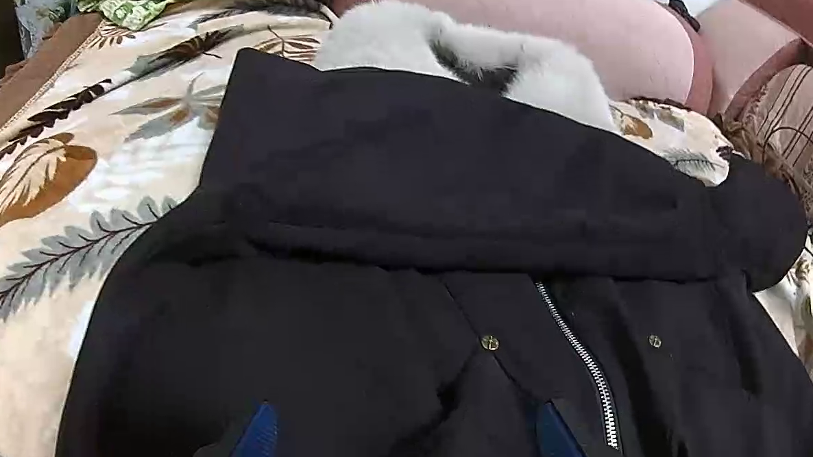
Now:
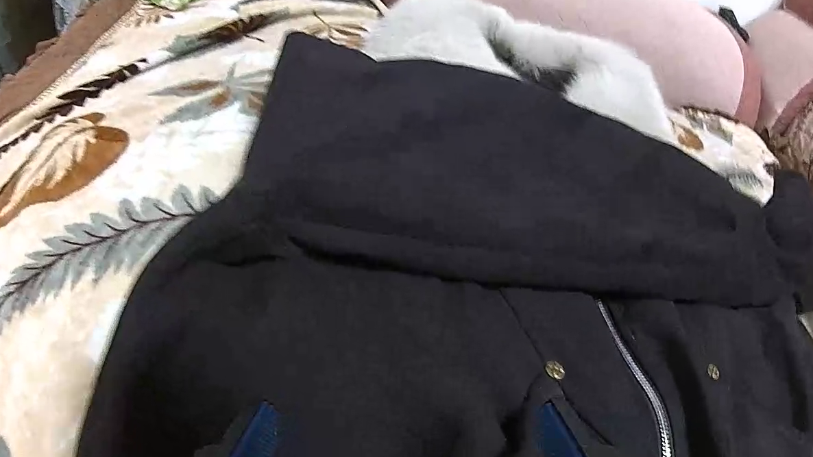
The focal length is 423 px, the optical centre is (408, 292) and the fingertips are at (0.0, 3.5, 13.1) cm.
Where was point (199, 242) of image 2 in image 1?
[160, 245]
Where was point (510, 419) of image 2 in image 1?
[447, 389]
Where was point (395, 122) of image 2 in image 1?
[344, 127]
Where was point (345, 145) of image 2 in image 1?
[297, 150]
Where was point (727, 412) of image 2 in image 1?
[672, 379]
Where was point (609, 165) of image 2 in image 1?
[551, 155]
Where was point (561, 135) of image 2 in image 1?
[504, 130]
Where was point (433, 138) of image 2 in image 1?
[380, 139]
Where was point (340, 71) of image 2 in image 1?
[291, 83]
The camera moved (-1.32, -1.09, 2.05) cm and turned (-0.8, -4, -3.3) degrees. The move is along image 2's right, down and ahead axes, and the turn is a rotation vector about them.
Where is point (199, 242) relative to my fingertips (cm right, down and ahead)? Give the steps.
In image 1: (160, 245)
Lens distortion: too large to triangulate
Depth ~ 18.6 cm
Right of the camera ~ -10.2 cm
Down from the camera ~ -2.4 cm
From the fingertips = (right, down, depth) - fingertips = (-10.2, -2.4, 18.6) - (0.0, 3.5, 13.1) = (-10.2, -5.9, 5.5) cm
Between the fingers? no
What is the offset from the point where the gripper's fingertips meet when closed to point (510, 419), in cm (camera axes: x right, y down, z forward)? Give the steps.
In image 1: (447, 389)
Lens distortion: too large to triangulate
Depth ~ 17.0 cm
Right of the camera ~ 4.3 cm
Down from the camera ~ 5.4 cm
From the fingertips = (right, down, depth) - fingertips = (4.3, 5.4, 17.0) - (0.0, 3.5, 13.1) = (4.3, 1.9, 3.9) cm
Between the fingers? no
